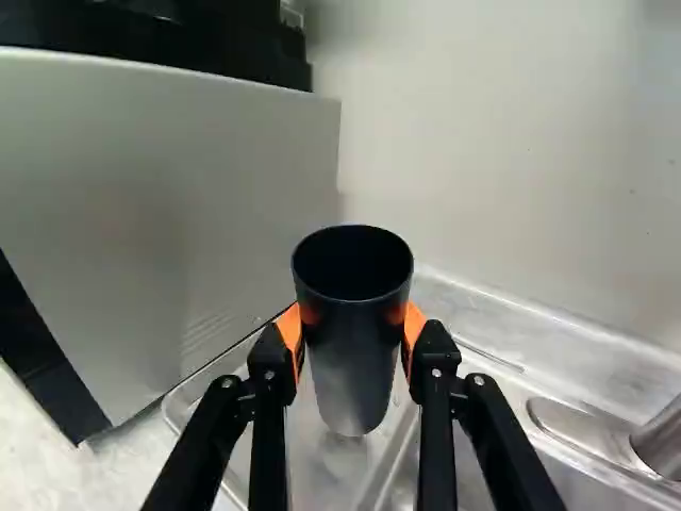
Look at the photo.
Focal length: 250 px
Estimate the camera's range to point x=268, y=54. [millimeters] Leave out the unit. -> 274
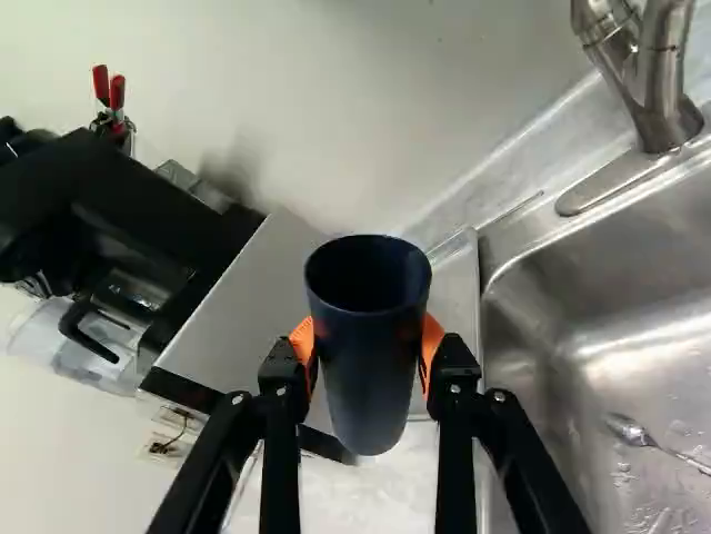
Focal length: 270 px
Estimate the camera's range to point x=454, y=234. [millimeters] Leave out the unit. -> 504
